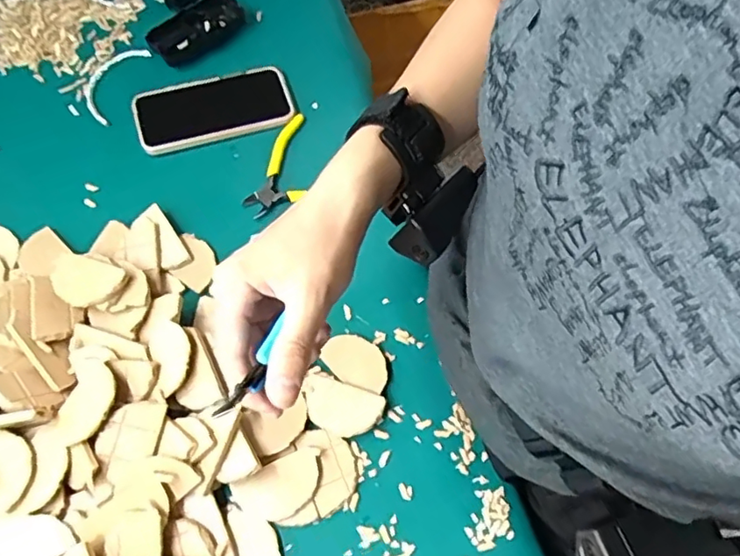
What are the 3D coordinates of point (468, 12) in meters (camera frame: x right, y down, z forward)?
(0.061, -0.164, 0.364)

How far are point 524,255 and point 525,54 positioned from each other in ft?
0.292

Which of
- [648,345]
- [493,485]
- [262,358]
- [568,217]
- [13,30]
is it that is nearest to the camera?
[648,345]

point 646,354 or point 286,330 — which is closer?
point 646,354

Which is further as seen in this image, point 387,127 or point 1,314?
point 1,314

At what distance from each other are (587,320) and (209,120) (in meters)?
0.493

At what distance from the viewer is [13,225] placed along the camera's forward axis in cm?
56.3

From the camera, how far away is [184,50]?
66.1 centimetres

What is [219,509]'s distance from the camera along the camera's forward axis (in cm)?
44.8

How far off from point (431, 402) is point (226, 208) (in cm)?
27.9

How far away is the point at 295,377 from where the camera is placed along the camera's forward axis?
0.899 feet

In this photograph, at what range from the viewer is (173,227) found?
1.837 ft

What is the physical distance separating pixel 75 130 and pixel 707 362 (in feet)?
2.085

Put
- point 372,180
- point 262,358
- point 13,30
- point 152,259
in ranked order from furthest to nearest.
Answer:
point 13,30 > point 152,259 > point 372,180 > point 262,358

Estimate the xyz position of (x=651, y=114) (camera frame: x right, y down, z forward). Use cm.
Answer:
(9.1, -5.3, 18.7)

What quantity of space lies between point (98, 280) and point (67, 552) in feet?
0.701

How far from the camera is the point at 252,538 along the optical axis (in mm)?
441

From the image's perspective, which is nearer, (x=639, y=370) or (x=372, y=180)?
(x=639, y=370)

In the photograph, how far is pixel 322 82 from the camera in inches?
25.99

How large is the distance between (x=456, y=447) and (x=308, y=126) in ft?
1.213

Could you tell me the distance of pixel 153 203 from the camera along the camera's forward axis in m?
0.556

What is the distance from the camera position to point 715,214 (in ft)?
0.578

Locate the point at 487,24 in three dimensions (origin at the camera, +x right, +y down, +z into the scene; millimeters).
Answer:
(72, -154, 357)
